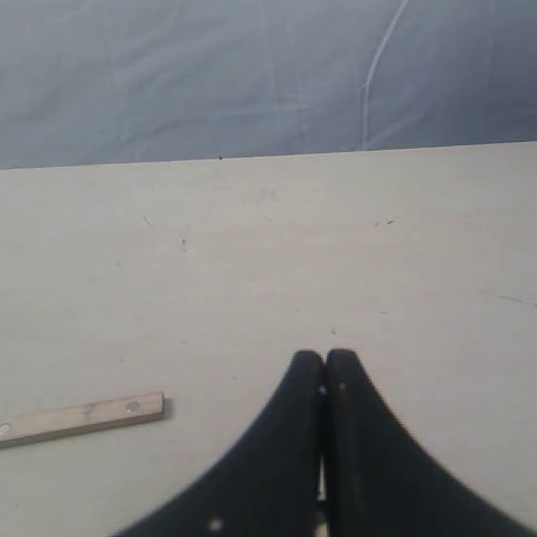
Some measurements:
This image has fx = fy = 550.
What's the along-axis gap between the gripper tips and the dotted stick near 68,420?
18.0 cm.

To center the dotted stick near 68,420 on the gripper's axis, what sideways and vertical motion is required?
Left by 15.5 cm, down by 14.5 cm.

